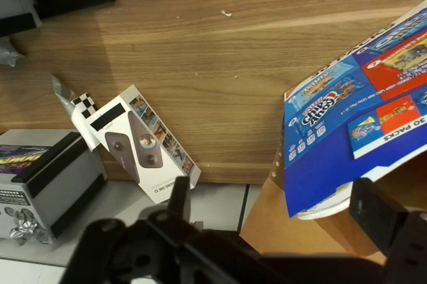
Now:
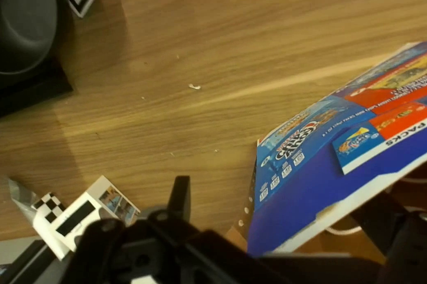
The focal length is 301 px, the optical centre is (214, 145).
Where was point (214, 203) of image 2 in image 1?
[226, 125]
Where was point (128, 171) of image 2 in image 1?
[156, 84]
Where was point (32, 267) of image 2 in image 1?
[70, 152]
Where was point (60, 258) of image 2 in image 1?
[92, 148]
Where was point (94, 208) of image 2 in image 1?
[123, 111]
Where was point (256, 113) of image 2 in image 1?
[278, 48]
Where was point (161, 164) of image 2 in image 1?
[185, 82]
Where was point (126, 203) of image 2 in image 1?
[151, 112]
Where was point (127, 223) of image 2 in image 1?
[150, 128]
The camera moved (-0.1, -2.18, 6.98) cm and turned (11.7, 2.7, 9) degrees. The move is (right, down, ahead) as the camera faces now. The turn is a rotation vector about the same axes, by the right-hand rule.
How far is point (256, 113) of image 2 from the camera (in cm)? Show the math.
Same point in image 1: (278, 48)
Lens distortion: small
With the camera's turn undone = (278, 48) rotated by (-11.7, -2.7, -9) degrees = (250, 106)
Parallax in y = 106 - 113 = -7 px, too small to triangulate
Depth ≈ 45.0 cm
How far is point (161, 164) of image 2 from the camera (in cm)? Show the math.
Same point in image 1: (185, 82)
Lens distortion: small
With the camera's turn undone = (185, 82) rotated by (-11.7, -2.7, -9) degrees = (167, 150)
Parallax in y = 150 - 164 = -14 px
Pixels from centre = 150 - 145 = 5 px
Depth = (focal length × move down - pixels from centre × move ahead) / parallax = (301 × (-2.18) - 5 × 6.98) / (-14) = (-656.18 - 34.9) / (-14) = -691.08 / (-14) = 49.4 cm
